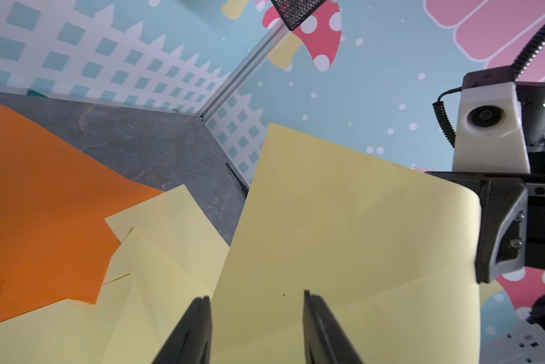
How far are the tips of the gripper jaws from the yellow sheet at x=170, y=218?
a: 369 millimeters b: 175 millimeters c: 781 millimeters
Answer:
a
